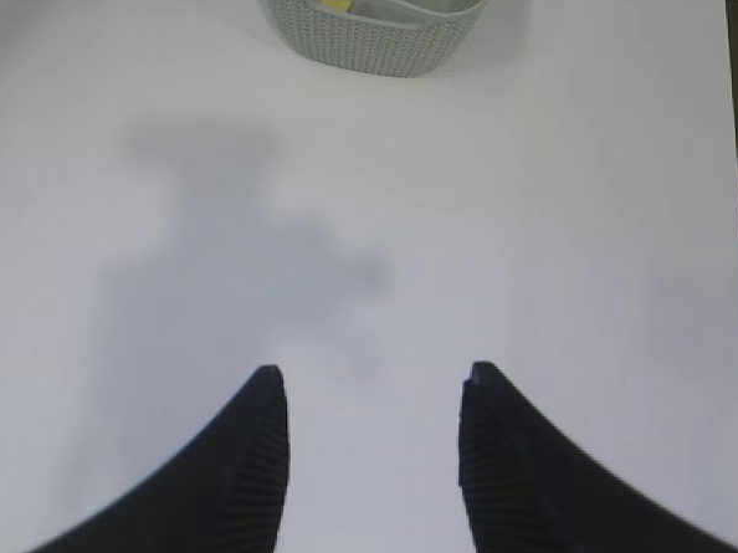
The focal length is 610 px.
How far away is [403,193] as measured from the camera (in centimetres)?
42.6

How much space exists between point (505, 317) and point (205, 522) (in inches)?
14.13

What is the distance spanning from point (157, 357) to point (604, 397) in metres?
0.288

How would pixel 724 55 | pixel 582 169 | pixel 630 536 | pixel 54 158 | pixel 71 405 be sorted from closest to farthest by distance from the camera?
pixel 630 536 → pixel 71 405 → pixel 54 158 → pixel 582 169 → pixel 724 55

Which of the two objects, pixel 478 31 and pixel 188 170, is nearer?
pixel 188 170

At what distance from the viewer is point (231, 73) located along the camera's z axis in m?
0.435

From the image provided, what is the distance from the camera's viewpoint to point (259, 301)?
1.304ft

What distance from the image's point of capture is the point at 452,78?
17.82 inches

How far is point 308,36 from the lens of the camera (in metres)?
0.405

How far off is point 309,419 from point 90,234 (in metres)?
0.185

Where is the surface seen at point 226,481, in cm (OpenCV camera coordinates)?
(-1.8, 2.6, 7.8)

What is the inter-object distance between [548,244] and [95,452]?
0.319 m

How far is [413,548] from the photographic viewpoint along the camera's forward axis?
1.217ft

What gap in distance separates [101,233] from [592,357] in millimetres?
333

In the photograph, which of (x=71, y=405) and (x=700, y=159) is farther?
(x=700, y=159)

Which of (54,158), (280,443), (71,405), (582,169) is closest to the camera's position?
(280,443)

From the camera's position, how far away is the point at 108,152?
41.2 cm

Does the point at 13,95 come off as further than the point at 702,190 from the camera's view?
No

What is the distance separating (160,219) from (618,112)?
0.342 m

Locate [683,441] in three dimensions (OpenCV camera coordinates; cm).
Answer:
(20.6, 10.8, 40.3)

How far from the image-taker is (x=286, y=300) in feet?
1.310

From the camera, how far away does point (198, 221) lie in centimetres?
40.6

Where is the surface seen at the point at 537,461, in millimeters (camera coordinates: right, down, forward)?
(23, 25, 84)
